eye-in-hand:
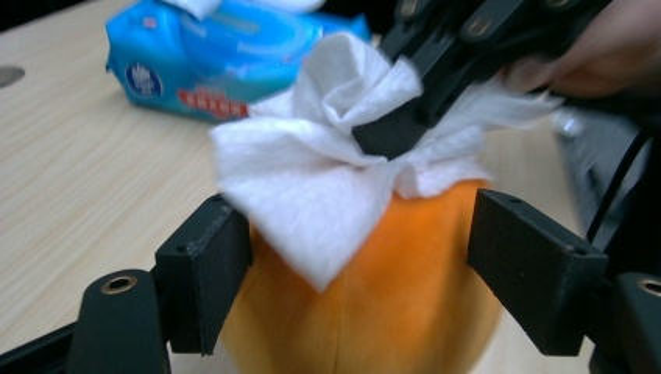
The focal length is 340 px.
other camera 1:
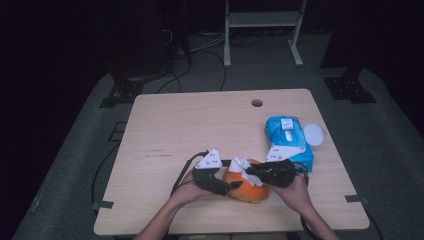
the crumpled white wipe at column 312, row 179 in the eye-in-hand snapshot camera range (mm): 98
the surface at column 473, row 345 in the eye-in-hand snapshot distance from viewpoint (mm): 90
